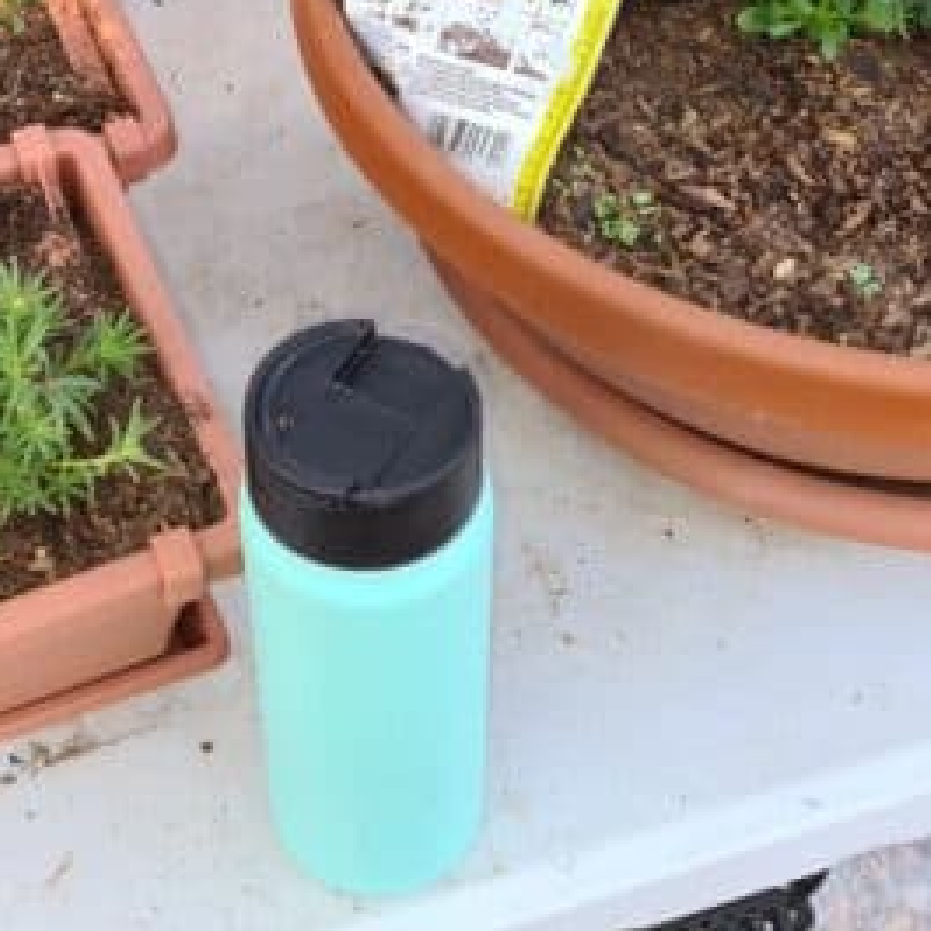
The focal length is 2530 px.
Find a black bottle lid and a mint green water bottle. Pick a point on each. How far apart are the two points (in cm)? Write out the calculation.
Black bottle lid: pixel (362, 446), depth ≈ 73.5 cm
Mint green water bottle: pixel (369, 600), depth ≈ 74.7 cm
Difference across the image ≈ 4.7 cm
Depth difference = 74.7 - 73.5 = 1.2 cm
Distance = √(difference across the image² + depth difference²) = √(4.7² + 1.2²) = 4.9 cm
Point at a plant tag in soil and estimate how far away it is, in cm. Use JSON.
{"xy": [488, 29], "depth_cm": 93.3}
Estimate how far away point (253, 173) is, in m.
1.100
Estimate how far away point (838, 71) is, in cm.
94.4
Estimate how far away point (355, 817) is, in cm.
83.3
